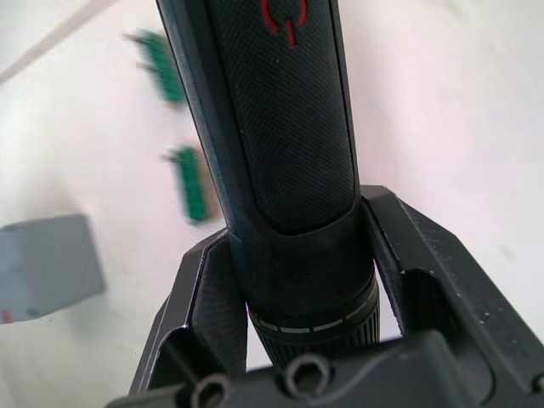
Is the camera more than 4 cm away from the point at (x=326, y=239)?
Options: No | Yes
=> Yes
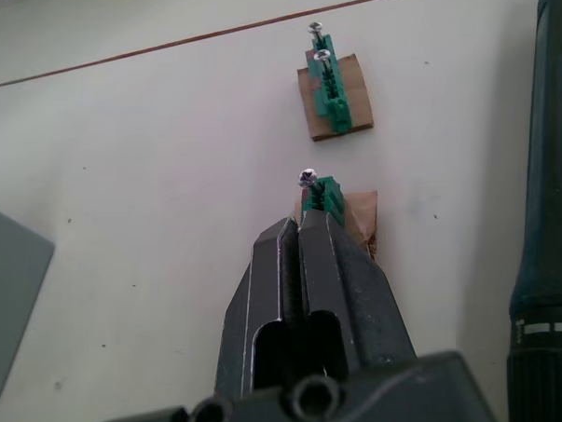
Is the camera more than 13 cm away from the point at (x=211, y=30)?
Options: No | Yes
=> Yes
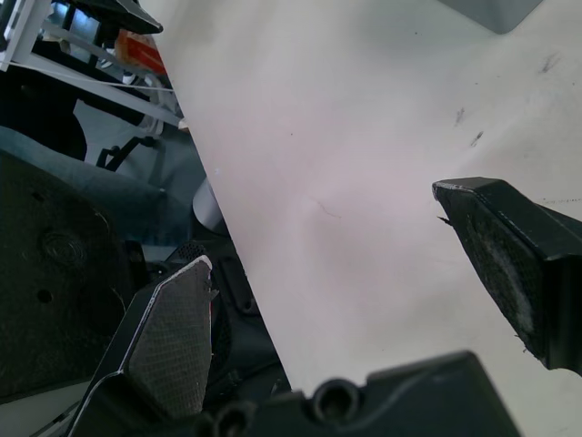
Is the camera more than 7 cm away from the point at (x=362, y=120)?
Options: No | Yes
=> Yes
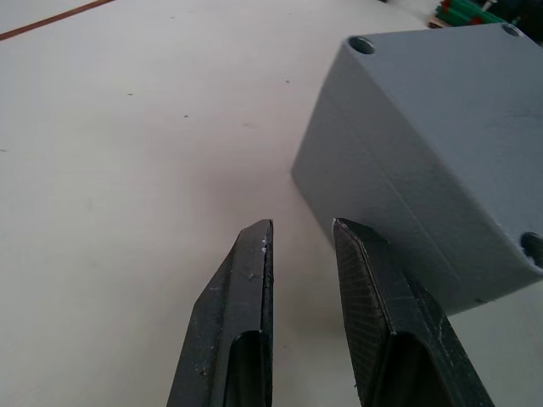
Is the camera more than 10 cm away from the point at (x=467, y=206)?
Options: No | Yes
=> No
